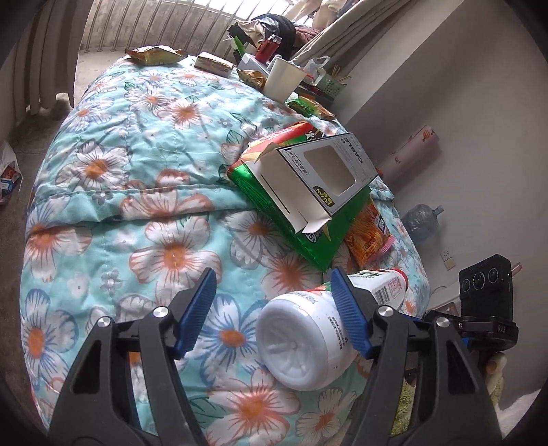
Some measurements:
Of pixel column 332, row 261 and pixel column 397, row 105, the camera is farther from pixel column 397, row 105.
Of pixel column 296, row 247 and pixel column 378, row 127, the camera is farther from pixel column 378, row 127.
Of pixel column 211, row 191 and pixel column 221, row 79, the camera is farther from pixel column 221, row 79.
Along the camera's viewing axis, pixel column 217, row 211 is 17.6 cm out.
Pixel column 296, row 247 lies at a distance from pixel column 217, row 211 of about 7.7 cm.
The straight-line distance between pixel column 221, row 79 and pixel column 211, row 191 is 25.7 cm.
